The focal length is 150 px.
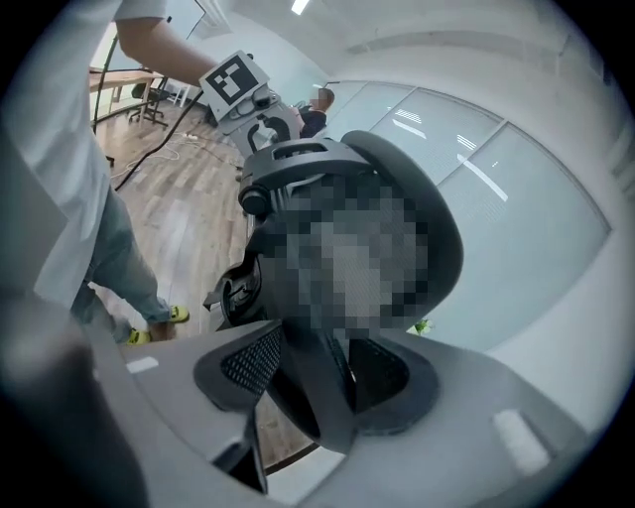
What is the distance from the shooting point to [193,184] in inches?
51.55

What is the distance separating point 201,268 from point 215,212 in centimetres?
65.7

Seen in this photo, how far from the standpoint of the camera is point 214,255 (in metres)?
1.078

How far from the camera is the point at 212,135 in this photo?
2.103m

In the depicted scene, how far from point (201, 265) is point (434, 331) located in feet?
5.461

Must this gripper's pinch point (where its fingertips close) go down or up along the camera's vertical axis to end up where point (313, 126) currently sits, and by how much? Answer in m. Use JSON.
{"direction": "up", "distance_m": 1.399}

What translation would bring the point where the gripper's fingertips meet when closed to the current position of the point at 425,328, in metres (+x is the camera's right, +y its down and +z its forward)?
(0.613, 0.380, 0.564)

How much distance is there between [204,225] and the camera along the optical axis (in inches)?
45.71

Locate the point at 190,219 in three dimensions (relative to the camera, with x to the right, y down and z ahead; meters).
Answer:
(-1.095, -0.270, 1.079)

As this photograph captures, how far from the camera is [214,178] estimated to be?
159.2cm

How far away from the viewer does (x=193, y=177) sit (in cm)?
135.8

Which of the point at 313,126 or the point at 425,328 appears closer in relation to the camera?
the point at 425,328

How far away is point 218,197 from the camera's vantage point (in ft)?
4.792

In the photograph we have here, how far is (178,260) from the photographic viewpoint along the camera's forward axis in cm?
84.9

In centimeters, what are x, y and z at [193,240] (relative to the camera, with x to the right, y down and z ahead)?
(-97.1, -8.1, 101.4)

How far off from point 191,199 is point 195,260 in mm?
707

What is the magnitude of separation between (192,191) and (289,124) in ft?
5.413

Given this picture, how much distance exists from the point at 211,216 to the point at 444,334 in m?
2.075

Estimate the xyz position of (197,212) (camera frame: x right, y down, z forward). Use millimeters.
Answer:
(-1096, -353, 1176)

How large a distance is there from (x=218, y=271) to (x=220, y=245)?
0.841 ft

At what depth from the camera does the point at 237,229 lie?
55.14 inches
